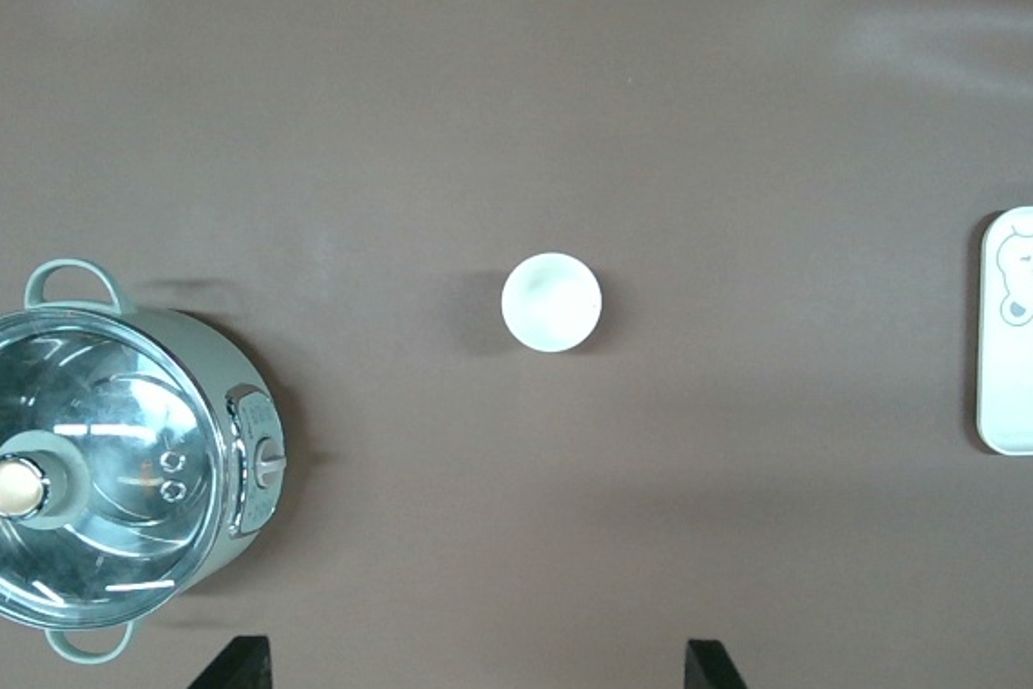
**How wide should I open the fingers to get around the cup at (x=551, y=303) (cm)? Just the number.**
8.0

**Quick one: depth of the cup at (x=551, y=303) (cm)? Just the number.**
57.2

